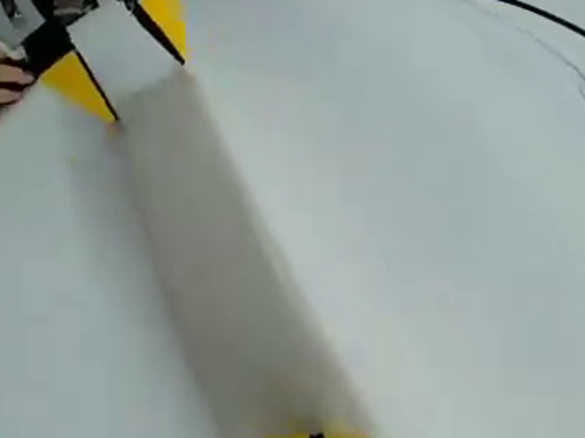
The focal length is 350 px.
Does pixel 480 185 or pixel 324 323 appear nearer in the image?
pixel 324 323

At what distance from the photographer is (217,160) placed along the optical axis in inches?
7.96

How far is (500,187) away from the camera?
18.1cm

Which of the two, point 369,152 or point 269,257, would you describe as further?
point 369,152

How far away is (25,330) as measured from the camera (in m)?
0.17

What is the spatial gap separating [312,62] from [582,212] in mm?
210

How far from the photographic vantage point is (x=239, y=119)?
8.52 inches

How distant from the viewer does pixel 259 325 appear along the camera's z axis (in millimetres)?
157

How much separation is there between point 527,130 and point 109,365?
29.7cm

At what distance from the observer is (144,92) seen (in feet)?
0.80

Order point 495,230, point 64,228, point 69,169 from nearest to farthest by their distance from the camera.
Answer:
1. point 495,230
2. point 64,228
3. point 69,169

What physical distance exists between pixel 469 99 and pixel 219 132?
16.9 centimetres

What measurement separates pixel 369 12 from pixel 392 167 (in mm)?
176

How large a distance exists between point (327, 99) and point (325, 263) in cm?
11.2

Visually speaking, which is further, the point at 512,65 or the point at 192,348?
the point at 512,65

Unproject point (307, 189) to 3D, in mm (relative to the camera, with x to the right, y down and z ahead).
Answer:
(8, -16, 188)

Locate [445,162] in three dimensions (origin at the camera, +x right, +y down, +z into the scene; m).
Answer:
(0.088, -0.036, 0.191)

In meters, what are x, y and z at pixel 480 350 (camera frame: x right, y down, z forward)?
(0.090, 0.060, 0.142)

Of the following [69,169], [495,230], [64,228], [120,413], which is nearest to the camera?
[120,413]

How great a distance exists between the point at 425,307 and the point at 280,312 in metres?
0.07

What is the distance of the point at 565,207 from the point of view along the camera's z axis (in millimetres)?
173

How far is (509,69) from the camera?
232 mm

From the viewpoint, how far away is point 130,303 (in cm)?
16.8
